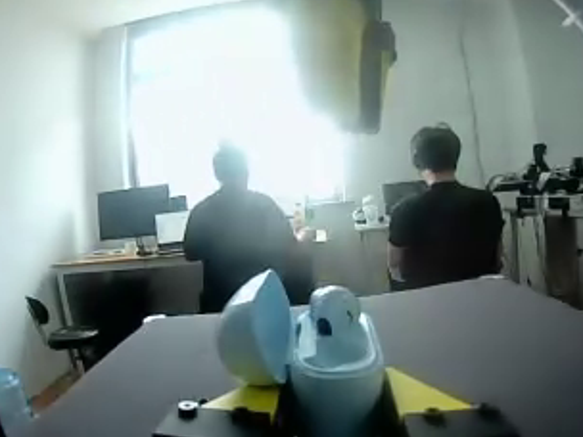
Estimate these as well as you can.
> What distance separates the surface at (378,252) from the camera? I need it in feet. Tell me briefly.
Maybe 8.0 feet.
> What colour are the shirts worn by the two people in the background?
Both people are wearing dark, black-looking shirts.
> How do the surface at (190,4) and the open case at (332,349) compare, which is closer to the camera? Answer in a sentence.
The open case at (332,349) sits closer.
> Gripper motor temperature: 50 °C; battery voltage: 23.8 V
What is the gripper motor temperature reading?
50 °C
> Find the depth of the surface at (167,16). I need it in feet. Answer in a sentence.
It's roughly 9.2 feet from the lens.
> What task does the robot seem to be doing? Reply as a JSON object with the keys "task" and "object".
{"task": "handling an open earbud case with the gripper", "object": "earbud case"}
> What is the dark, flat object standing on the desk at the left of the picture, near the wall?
It is a computer monitor.
